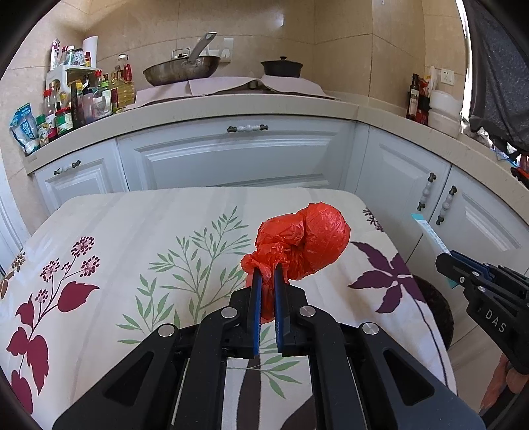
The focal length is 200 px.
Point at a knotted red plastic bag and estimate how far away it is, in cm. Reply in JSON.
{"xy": [305, 240], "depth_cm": 12.4}
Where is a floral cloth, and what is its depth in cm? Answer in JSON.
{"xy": [112, 268], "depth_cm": 21.3}
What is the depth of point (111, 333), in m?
0.14
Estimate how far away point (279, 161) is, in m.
0.65
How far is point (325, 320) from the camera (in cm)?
6.9
